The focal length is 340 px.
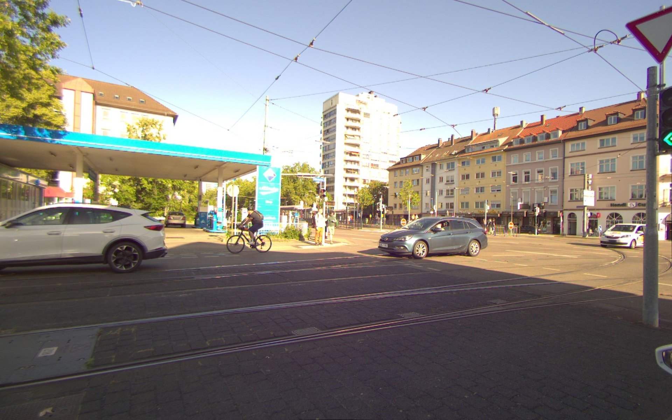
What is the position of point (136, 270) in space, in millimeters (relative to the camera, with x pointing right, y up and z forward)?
(-4522, -1239, 7718)

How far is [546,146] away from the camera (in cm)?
5649

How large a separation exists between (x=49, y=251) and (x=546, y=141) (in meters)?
64.5

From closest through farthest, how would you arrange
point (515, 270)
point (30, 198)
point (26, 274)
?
1. point (26, 274)
2. point (515, 270)
3. point (30, 198)

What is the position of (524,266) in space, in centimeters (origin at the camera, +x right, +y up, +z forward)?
(545, -150, 1008)

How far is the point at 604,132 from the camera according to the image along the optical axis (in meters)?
49.4

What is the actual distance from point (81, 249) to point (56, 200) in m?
47.7

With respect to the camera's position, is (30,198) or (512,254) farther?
(30,198)

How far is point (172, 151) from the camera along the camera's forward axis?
20511 mm

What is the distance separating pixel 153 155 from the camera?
2215cm

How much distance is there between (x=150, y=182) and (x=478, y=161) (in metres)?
57.2

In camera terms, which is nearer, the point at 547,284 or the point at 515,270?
the point at 547,284

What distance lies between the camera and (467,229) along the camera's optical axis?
1320 centimetres

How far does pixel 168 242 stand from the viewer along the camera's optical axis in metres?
8.28

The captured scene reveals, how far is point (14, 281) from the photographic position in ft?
20.5

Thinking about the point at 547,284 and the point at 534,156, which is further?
the point at 534,156

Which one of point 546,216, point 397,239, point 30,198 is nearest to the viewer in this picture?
point 397,239

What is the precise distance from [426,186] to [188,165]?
61682 millimetres

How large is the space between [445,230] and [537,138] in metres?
55.8

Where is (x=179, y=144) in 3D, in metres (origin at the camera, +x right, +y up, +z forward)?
(-9.54, 3.96, 20.70)

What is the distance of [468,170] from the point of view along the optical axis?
69354mm

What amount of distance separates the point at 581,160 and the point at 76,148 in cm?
6086

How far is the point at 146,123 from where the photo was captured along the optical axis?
49828mm
